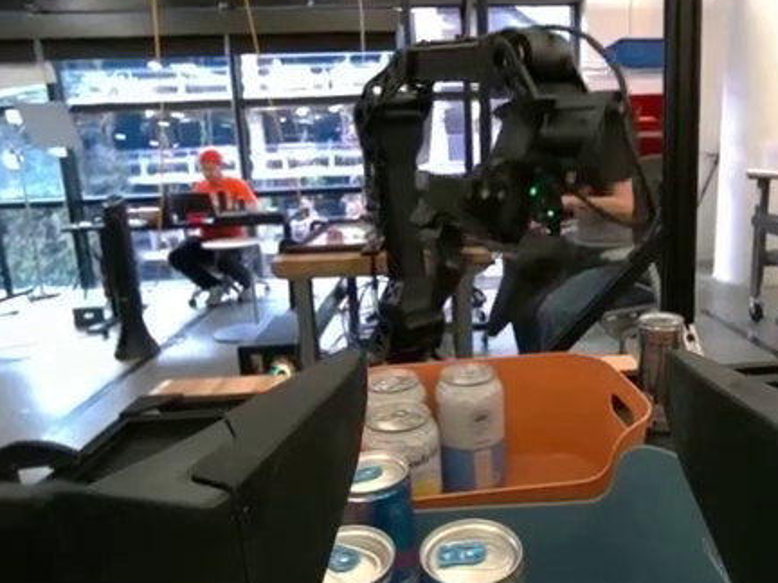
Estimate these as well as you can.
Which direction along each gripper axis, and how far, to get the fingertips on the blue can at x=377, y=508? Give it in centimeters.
Left by 6.5 centimeters; down by 20.3 centimeters; forward by 19.5 centimeters.
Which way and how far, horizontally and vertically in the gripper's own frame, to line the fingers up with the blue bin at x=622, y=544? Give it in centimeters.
Right by 10.8 centimeters; down by 28.6 centimeters.
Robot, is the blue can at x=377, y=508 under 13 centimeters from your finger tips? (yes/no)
No.
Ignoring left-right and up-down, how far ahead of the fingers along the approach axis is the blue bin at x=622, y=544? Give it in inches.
About 9.8 inches.
